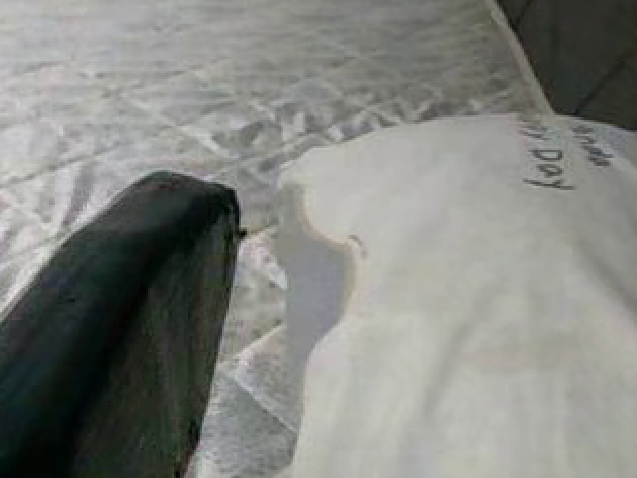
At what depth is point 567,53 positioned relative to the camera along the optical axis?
0.899 m

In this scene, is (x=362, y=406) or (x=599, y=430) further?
(x=362, y=406)

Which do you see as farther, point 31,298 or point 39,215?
point 39,215

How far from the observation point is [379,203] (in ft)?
1.857

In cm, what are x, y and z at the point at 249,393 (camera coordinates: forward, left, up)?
(61.2, 4.6, -10.8)

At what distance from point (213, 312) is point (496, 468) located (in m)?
0.312

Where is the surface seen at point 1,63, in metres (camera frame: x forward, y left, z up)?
(0.951, 0.349, 0.196)

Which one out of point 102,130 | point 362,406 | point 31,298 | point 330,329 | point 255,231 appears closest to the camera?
point 31,298

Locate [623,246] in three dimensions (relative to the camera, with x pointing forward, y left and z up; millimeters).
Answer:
(475, -182, -5)

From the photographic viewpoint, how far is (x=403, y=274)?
491 millimetres

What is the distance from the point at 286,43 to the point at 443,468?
0.742 m

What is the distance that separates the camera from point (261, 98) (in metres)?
0.927

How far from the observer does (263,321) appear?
666 millimetres

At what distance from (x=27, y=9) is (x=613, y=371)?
909 millimetres

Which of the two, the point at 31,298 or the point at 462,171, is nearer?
the point at 31,298

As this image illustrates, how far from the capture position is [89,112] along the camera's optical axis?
0.883m

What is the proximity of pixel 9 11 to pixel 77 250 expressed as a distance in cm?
107.8

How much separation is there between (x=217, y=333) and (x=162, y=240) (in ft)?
0.074

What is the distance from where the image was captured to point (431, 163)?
580 mm

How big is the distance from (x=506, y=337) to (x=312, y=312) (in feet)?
0.495

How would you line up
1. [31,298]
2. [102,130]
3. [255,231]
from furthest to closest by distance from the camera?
[102,130]
[255,231]
[31,298]

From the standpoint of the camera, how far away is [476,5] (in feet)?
3.833

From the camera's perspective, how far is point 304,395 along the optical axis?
0.492 meters
